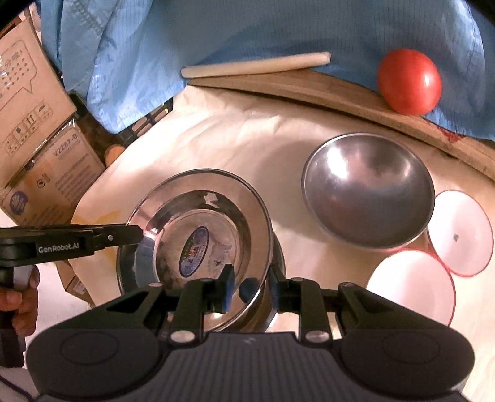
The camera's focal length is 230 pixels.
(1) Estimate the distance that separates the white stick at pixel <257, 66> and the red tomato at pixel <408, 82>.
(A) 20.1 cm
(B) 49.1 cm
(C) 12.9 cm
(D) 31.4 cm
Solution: (A)
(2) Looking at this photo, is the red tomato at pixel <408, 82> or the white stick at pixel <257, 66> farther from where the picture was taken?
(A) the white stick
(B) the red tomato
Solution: (A)
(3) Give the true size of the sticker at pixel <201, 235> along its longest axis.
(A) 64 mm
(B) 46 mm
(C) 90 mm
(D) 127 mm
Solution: (B)
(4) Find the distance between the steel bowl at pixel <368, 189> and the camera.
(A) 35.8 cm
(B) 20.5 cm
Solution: (B)
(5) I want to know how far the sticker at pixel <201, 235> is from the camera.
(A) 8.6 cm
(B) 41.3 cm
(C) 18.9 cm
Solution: (C)
